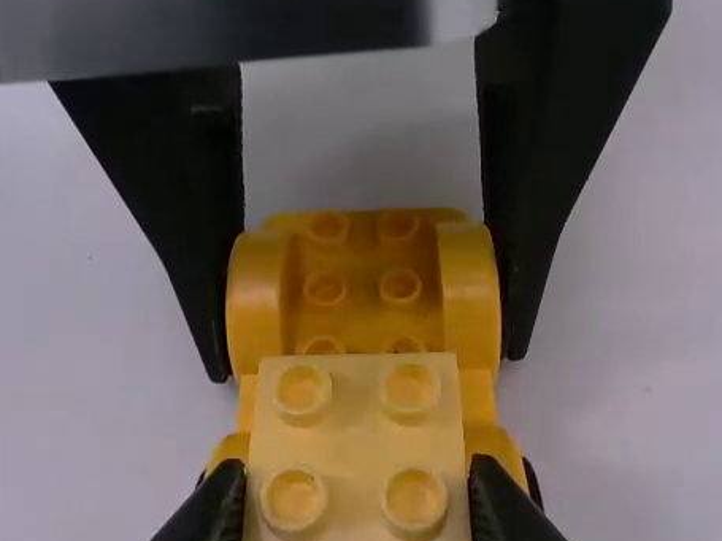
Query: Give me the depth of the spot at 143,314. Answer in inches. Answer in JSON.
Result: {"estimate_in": 6.4}
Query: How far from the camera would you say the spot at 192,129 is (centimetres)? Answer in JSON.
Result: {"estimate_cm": 11.0}
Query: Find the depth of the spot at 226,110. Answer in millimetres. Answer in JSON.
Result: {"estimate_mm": 132}
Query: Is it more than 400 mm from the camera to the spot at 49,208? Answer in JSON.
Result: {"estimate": false}
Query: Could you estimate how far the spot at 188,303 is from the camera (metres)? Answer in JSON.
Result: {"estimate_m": 0.128}
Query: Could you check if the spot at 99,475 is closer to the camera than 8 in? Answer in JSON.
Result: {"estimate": true}
